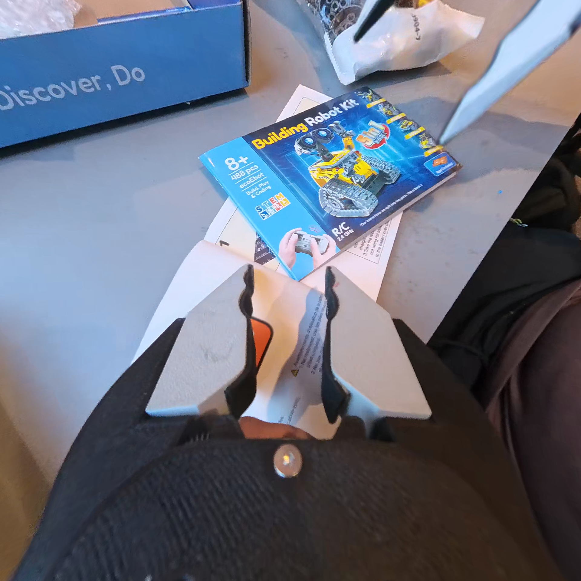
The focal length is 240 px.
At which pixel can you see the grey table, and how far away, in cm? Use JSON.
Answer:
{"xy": [110, 220], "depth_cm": 17.6}

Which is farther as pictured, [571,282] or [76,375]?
[571,282]

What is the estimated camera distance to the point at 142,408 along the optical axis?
63 millimetres

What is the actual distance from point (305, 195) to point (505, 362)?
261 millimetres

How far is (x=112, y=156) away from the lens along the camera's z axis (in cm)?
19.1

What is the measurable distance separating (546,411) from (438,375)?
242mm

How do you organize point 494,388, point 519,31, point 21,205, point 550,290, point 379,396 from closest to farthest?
point 379,396 < point 519,31 < point 21,205 < point 494,388 < point 550,290

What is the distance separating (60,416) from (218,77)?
0.27m

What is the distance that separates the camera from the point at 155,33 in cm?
16.1

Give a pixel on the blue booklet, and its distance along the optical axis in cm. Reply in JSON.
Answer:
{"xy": [330, 179], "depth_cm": 19.4}

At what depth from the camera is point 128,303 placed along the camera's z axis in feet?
0.53

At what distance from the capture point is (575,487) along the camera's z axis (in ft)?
0.61

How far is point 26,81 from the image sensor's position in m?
0.15

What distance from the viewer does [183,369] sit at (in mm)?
73

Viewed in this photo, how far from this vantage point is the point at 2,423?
0.13 meters

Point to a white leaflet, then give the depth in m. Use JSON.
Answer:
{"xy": [283, 330], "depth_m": 0.155}

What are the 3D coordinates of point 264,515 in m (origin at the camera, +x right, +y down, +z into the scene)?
(-0.004, 0.039, 0.043)

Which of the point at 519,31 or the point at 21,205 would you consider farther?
the point at 21,205

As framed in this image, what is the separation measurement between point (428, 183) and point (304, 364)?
0.18 meters

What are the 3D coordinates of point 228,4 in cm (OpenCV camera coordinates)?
(-4.8, -21.9, 18.6)
